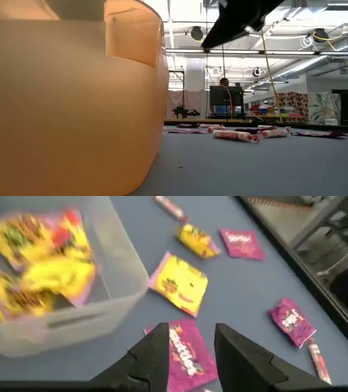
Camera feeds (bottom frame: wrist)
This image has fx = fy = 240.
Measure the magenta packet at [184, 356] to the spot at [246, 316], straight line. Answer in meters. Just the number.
0.134
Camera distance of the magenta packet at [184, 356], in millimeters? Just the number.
279
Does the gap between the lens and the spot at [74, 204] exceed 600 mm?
No
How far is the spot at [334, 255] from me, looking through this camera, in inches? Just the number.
98.6
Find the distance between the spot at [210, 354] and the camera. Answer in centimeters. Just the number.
29.7
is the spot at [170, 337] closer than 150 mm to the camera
No
